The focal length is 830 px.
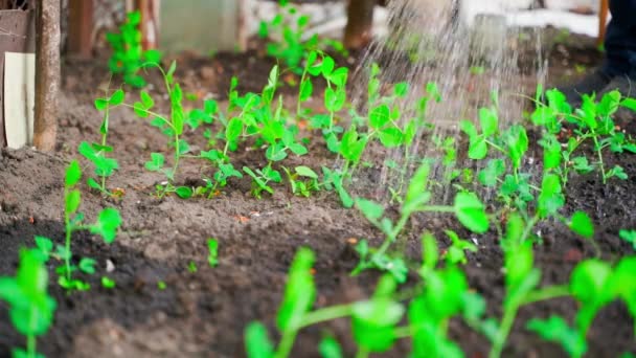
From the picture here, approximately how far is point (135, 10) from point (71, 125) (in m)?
0.98

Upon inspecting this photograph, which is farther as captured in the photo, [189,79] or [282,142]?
[189,79]

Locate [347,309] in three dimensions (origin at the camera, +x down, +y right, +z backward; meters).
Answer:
(0.22, 0.05, -1.40)

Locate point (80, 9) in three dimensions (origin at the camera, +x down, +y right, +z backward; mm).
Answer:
(-778, -1097, -3836)

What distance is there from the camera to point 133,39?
3.60 m

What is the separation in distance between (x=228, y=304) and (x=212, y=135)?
1.46 meters

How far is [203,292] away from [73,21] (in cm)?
250

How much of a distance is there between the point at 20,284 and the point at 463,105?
2356 mm

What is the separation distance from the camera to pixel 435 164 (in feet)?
8.41

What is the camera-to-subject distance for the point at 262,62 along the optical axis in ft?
12.9

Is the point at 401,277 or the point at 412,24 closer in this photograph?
the point at 401,277

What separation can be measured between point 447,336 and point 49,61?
163cm

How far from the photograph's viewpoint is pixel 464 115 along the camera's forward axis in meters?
3.26

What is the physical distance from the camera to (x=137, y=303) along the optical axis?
1.69 meters

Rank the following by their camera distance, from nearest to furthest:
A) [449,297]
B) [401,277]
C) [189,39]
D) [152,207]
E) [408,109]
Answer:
[449,297], [401,277], [152,207], [408,109], [189,39]

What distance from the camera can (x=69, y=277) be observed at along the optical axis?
179 centimetres

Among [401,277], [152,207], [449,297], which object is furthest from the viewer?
[152,207]

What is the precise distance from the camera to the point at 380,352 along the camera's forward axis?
1491 mm

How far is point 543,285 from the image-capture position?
65.8 inches

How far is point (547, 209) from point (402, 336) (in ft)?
2.25

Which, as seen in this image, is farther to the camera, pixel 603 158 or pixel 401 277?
pixel 603 158

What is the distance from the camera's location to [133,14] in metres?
3.56

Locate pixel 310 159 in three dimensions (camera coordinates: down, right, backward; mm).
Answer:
(-62, -25, -2678)
